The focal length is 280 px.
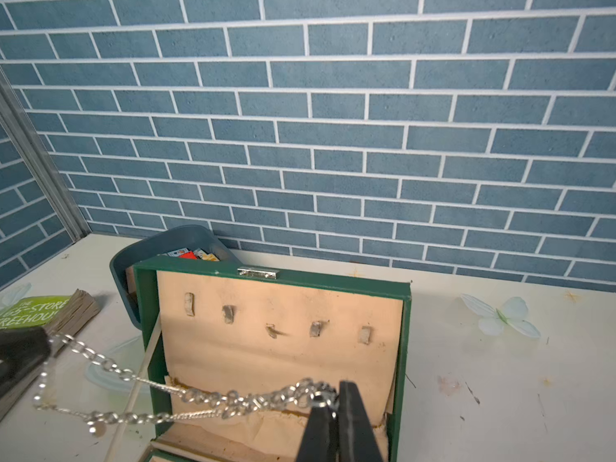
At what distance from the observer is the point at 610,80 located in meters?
0.321

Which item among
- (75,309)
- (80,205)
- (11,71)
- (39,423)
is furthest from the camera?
(80,205)

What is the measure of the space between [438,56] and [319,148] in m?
0.215

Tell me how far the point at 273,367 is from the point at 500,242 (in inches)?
17.66

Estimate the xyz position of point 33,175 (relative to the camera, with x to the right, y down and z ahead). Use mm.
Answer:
(-608, -115, 673)

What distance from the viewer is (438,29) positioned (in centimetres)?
35.2

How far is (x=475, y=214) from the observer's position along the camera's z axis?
0.460 metres

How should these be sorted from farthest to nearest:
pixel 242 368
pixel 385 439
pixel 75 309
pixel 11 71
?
pixel 11 71 → pixel 75 309 → pixel 242 368 → pixel 385 439

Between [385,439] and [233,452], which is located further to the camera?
[233,452]

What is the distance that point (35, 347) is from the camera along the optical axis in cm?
13.7

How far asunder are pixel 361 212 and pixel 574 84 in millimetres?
338

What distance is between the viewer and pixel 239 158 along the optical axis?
0.541m

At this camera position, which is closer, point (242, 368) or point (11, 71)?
point (242, 368)

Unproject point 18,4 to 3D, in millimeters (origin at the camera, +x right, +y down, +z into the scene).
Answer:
(-478, -351, 511)

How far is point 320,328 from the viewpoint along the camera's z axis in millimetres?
235

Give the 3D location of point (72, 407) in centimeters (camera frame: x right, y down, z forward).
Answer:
(-29.7, 20.9, 37.3)

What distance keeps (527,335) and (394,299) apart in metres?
0.346

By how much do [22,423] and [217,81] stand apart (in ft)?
1.658

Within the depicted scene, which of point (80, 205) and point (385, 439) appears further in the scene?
point (80, 205)

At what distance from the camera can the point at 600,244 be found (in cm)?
42.3

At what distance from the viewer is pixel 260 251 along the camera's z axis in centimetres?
64.9

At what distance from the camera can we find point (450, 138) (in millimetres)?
412

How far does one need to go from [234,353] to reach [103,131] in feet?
1.849
